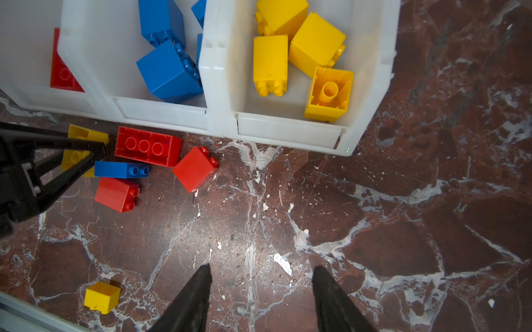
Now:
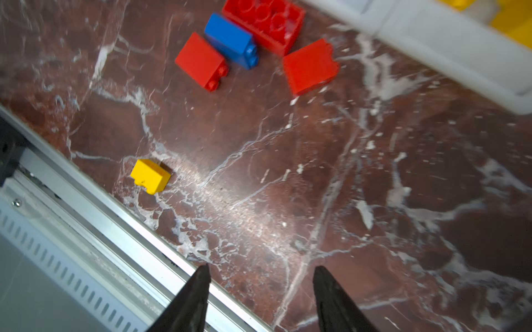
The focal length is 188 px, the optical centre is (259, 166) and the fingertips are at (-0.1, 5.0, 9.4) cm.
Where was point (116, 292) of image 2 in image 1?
out of view
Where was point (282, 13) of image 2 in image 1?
[158, 142]
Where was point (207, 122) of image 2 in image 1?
[137, 234]
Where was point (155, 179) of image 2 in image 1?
[105, 300]
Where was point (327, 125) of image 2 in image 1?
[228, 203]
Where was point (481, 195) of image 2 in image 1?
[362, 215]
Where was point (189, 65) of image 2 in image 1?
[104, 200]
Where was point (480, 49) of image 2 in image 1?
[289, 132]
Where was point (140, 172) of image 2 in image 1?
[92, 299]
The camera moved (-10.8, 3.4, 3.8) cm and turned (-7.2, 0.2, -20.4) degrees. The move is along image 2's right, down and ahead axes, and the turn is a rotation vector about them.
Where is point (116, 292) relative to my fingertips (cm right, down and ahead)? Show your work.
Same point in image 1: out of view, so can't triangulate
Depth ≈ 21.9 cm
Right of the camera ≈ -16.7 cm
Down from the camera ≈ 13.8 cm
From the fingertips = (right, down, depth) − fingertips = (-16.7, 13.8, 21.9) − (-0.1, 5.0, 9.4) = (-16.6, 8.8, 12.5) cm
Between the fingers? no
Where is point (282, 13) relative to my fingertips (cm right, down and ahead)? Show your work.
Same point in image 1: (158, 142)
Lens distortion: small
With the camera's turn undone = (158, 142) rotated by (7.2, -0.2, 20.4) degrees = (173, 82)
Shift in x = 173 − 282 = -109 px
Pixels from centre = 173 − 259 = -86 px
Depth = (focal length × move right − pixels from centre × move ahead) / shift = (188 × (-10.8) − (-86) × 3.8) / (-109) = (-2030.4 − (-326.8)) / (-109) = -1703.6 / (-109) = 15.6 cm
Right of the camera ≈ 1.9 cm
Down from the camera ≈ -12.0 cm
From the fingertips = (right, down, depth) − fingertips = (1.9, -12.0, 15.6) − (-0.1, 5.0, 9.4) = (2.0, -17.0, 6.2) cm
Between the fingers? no
